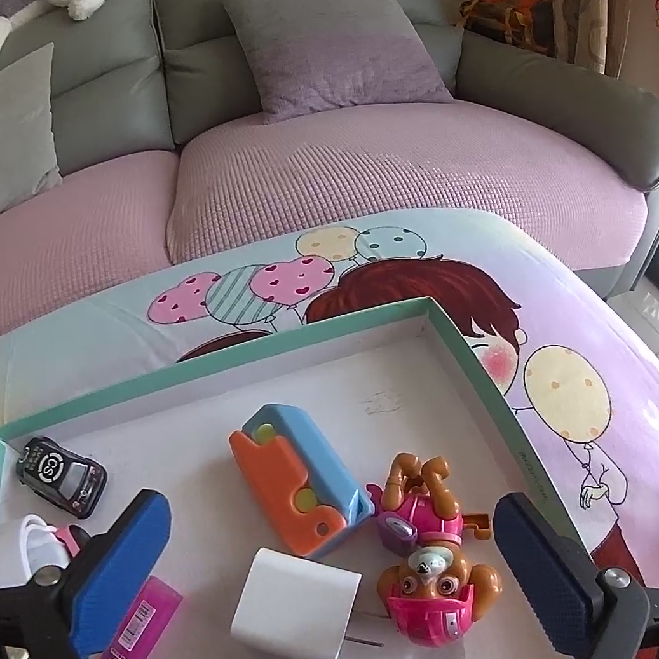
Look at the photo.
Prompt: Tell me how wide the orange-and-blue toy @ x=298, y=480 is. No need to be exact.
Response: 4 cm

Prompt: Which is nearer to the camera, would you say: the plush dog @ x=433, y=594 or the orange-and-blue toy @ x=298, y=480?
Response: the plush dog

